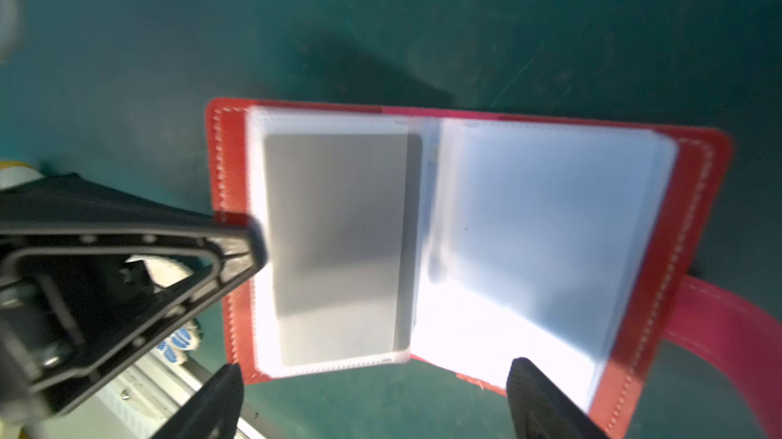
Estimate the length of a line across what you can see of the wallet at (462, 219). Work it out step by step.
Physical size ≈ 10.1 cm
Edges: (451, 371), (470, 111)
Size in the image = √((470 − 451)² + (371 − 111)²) = 261 px
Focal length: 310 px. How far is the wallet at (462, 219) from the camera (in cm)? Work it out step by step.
Distance from the camera = focal length × physical size ÷ size in the image = 310 × 10.1 ÷ 261 = 12.0 cm
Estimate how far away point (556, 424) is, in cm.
7.2
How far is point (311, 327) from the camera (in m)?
0.12
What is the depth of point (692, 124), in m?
0.09
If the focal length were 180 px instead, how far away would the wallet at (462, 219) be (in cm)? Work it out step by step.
Distance from the camera = focal length × physical size ÷ size in the image = 180 × 10.1 ÷ 261 = 7.0 cm
